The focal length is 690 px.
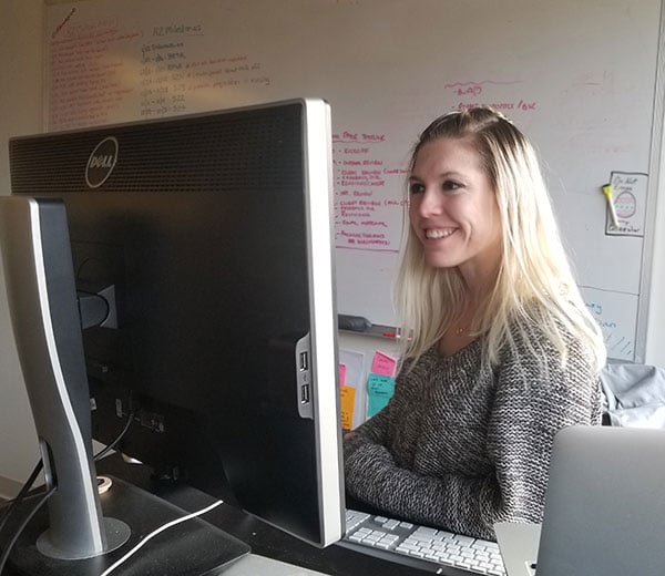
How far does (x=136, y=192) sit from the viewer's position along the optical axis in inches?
31.6

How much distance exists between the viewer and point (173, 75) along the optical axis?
8.80 feet

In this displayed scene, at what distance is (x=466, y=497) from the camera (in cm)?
108

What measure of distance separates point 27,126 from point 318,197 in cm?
291

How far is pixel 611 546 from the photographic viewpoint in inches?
19.0

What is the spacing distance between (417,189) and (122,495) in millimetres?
826

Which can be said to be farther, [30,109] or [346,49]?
[30,109]

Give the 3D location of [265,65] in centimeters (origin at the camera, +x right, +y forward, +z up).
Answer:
(-24, 244, 79)

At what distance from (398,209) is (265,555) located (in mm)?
1516

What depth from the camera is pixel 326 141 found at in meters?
0.62

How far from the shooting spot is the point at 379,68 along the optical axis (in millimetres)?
2213

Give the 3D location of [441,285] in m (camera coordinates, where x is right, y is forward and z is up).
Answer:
(0.25, 1.56, 0.01)

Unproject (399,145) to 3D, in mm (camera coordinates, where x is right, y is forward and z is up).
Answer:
(215, 2211, 456)

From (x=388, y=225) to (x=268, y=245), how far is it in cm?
162

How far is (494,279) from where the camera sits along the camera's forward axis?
1.39 meters

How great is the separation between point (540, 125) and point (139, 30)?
1.67 m

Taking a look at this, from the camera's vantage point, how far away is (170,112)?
2709 mm

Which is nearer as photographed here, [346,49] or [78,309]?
[78,309]

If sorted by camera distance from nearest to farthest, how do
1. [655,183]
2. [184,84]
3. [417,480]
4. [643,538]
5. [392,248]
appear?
[643,538]
[417,480]
[655,183]
[392,248]
[184,84]

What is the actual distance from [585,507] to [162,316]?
0.50 m

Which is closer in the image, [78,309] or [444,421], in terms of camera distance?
[78,309]

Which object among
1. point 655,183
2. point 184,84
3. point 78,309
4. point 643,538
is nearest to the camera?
point 643,538

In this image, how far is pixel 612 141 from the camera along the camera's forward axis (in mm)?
1873
